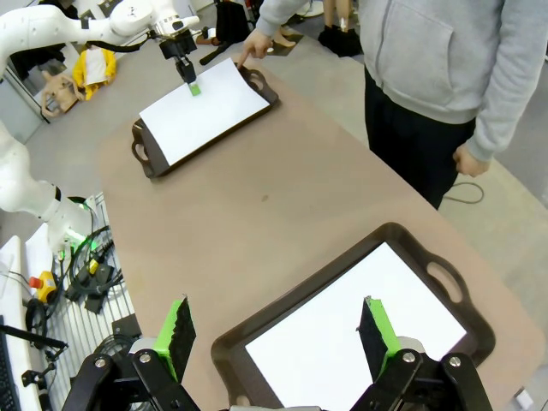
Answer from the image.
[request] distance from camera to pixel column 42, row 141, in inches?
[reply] 120.9 inches.
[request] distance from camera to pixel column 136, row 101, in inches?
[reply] 107.4 inches.
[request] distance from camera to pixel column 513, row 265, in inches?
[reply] 46.8 inches.
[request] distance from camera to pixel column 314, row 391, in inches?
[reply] 16.7 inches.
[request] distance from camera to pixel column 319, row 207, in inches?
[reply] 23.2 inches.
